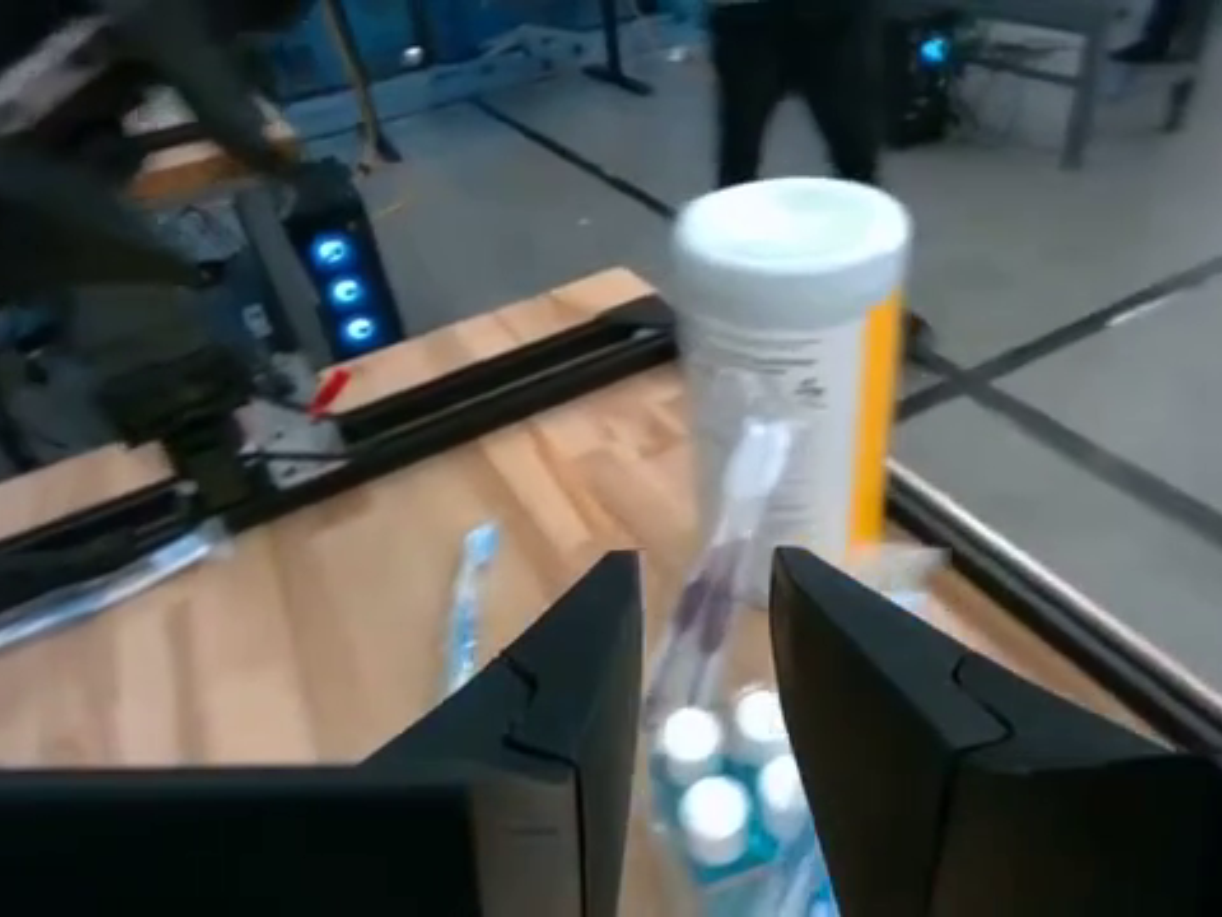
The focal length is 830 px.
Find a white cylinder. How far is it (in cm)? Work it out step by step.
Position in the image: (716, 806)
Edge pixels: (714, 778), (714, 864)
Apparent size = 864 - 778 = 86 px
Physical size ≈ 2.8 cm
Depth = focal length · physical size / apparent size = 830 · 2.8 / 86 = 27.0 cm
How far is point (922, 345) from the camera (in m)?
2.190
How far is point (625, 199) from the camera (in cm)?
322.9
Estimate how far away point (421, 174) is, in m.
3.764
